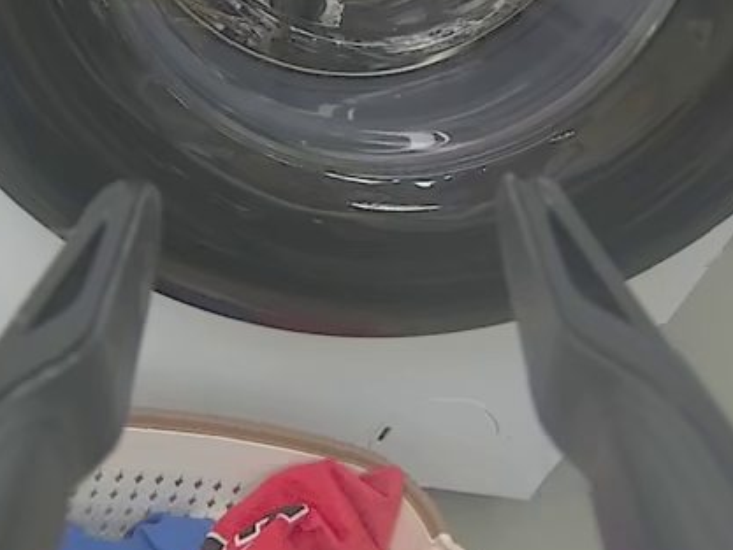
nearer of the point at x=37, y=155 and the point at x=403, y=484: The point at x=37, y=155.
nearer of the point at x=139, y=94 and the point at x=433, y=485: The point at x=139, y=94.
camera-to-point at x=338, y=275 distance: 0.502m.
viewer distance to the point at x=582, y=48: 0.473m.
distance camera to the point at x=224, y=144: 0.471m.
